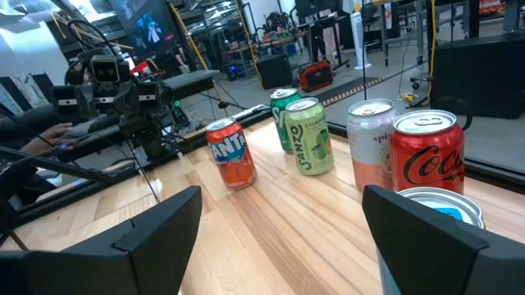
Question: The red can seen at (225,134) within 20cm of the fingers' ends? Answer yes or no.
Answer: no

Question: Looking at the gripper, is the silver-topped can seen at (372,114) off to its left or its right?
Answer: right

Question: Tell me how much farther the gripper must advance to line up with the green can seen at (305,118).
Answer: roughly 30.5cm

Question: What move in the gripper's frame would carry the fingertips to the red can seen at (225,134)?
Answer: left: 7.0cm; down: 7.8cm; forward: 32.6cm

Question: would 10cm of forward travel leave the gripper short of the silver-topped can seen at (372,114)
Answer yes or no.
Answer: yes

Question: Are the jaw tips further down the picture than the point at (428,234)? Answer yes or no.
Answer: no

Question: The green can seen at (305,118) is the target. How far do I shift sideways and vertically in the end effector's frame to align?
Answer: right: 5.8cm; down: 4.5cm

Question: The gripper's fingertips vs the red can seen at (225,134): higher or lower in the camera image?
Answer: lower

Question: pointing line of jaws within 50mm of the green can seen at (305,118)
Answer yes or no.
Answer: no

